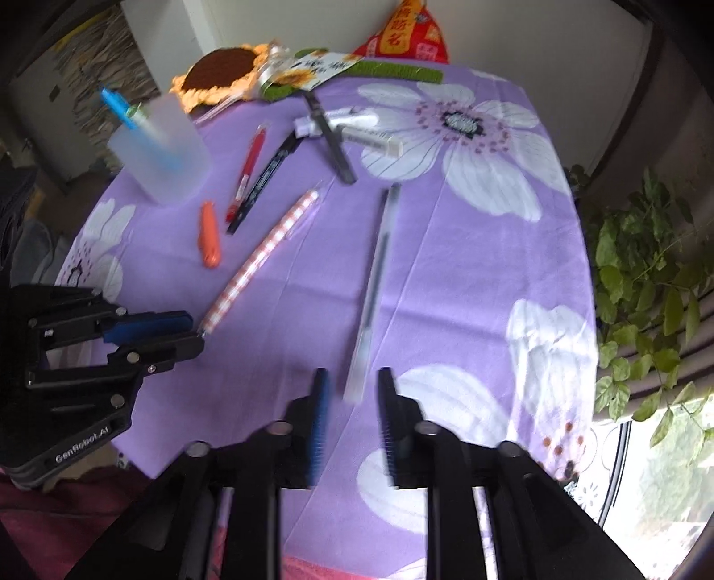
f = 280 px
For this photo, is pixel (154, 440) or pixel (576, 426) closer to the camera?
pixel (576, 426)
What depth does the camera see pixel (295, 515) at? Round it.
11 centimeters
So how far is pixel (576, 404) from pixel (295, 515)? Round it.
17 centimeters
